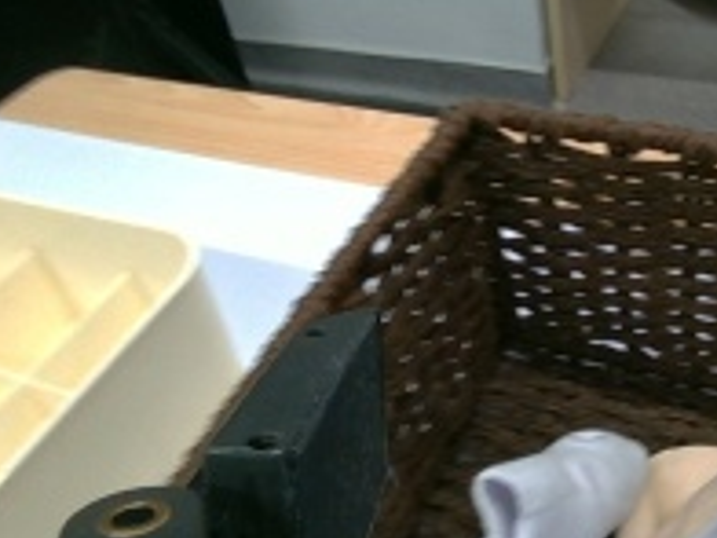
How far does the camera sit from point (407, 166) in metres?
0.246

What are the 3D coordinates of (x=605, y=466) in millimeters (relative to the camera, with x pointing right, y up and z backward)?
(78, -63, -241)

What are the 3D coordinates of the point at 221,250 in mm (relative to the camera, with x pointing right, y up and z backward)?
(-70, 9, -448)

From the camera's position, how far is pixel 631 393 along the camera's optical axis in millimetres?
302

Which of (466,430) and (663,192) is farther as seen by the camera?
(466,430)

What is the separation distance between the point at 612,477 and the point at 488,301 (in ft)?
0.286

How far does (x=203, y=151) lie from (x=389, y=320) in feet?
1.152

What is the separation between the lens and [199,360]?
1.069 feet

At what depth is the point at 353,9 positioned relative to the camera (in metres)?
1.639

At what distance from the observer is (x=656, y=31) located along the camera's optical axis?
5.446 feet

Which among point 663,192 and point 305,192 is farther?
point 305,192

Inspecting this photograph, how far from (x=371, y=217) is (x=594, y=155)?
7.6 cm

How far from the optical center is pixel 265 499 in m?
0.071

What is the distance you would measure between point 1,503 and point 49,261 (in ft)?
0.531

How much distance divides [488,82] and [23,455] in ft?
4.759

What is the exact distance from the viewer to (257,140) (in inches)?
21.87

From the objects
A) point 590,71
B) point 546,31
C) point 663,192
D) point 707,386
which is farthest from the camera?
point 590,71

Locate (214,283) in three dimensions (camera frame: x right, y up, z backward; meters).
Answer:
(-0.070, -0.008, -0.429)

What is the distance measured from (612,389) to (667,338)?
0.031m

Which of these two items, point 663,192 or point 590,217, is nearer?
point 663,192

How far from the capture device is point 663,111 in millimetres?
1447

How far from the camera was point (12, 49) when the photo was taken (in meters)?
1.471

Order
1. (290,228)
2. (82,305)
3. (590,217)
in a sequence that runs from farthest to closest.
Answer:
(290,228) → (82,305) → (590,217)
